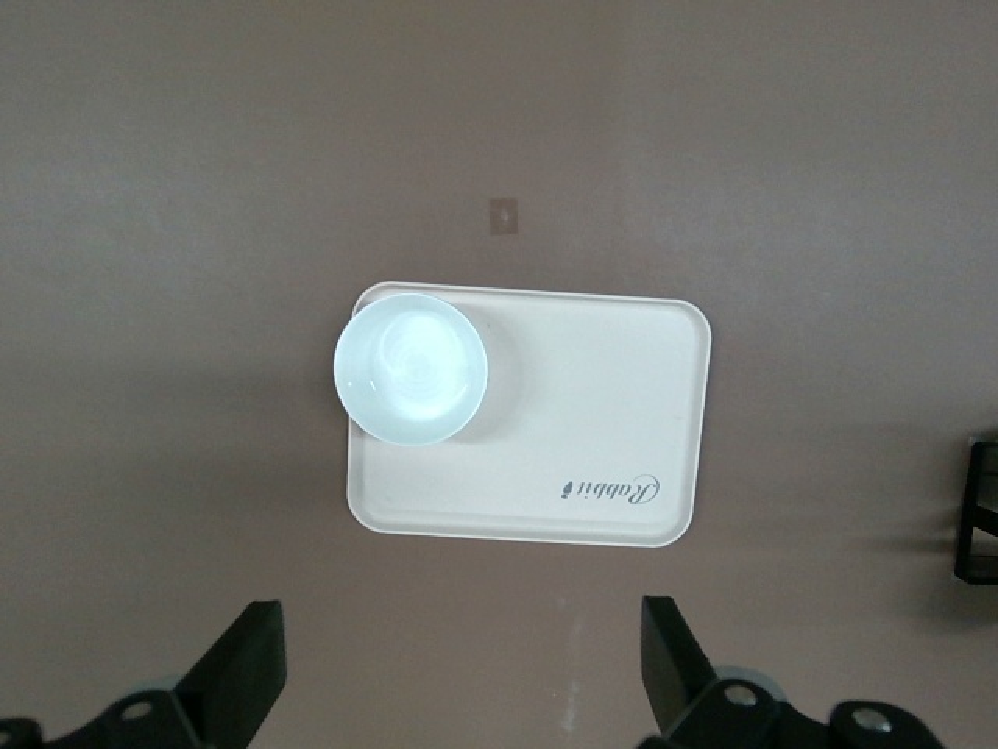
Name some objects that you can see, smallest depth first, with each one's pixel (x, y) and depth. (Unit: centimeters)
- light blue bowl: [410, 369], 50.7 cm
- white rectangular tray: [587, 428], 53.2 cm

